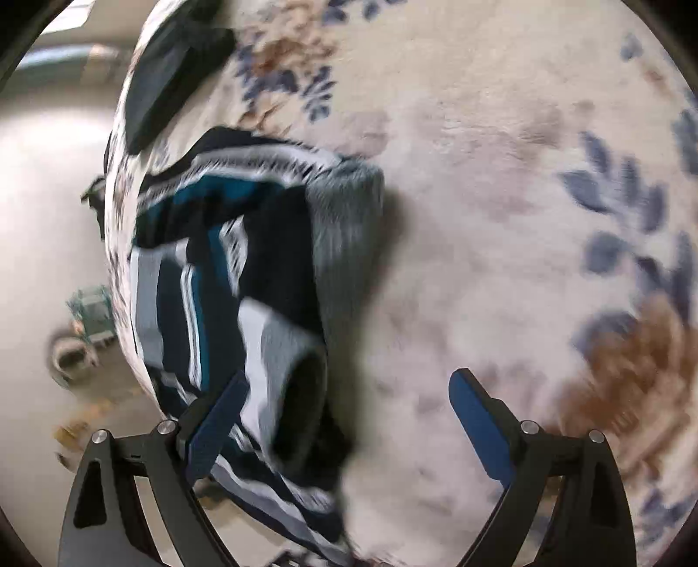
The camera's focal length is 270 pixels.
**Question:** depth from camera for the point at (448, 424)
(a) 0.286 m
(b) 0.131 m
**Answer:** (b) 0.131 m

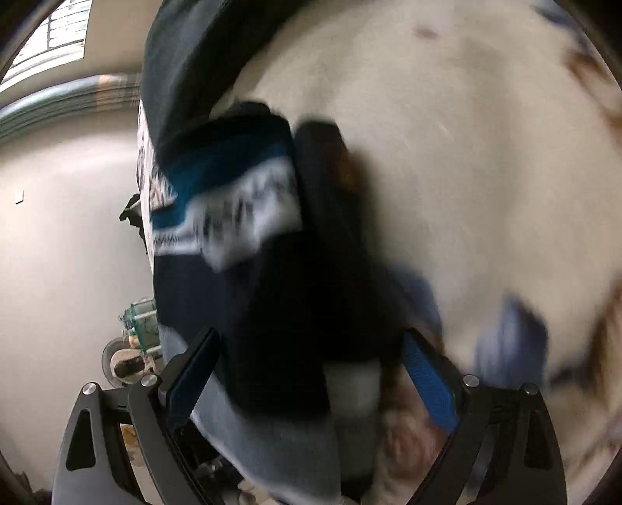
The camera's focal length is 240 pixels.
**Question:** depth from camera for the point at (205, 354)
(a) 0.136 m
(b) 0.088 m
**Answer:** (b) 0.088 m

